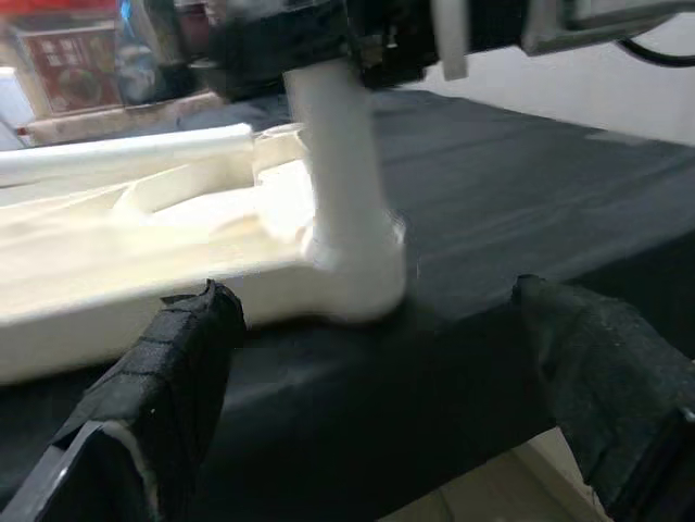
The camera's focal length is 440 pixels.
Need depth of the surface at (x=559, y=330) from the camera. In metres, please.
0.084
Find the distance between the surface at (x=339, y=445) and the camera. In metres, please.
0.192
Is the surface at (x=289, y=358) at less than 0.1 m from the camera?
No.
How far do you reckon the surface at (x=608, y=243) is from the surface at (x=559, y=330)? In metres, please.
0.219
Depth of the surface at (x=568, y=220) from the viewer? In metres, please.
0.301
